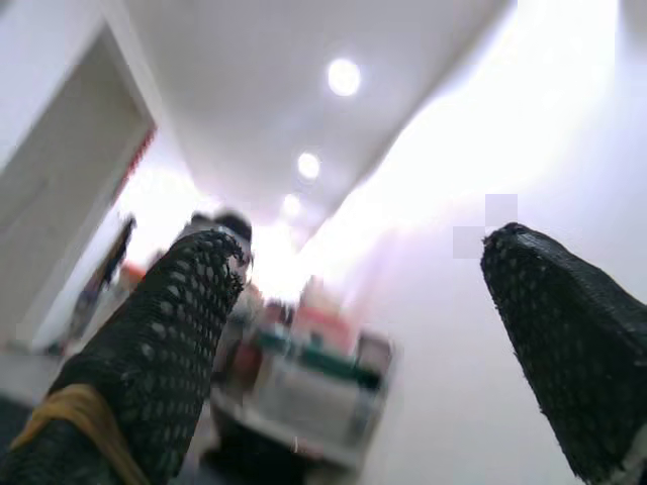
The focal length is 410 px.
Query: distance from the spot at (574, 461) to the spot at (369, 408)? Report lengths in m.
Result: roughly 0.880 m
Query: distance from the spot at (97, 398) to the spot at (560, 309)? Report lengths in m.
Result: roughly 0.077 m
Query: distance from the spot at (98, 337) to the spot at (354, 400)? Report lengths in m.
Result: roughly 0.892 m
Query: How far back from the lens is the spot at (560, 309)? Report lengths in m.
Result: 0.072 m, roughly.
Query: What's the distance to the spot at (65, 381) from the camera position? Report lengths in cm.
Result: Estimated at 6.2 cm.
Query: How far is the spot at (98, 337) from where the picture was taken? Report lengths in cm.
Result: Roughly 6.5 cm from the viewpoint.
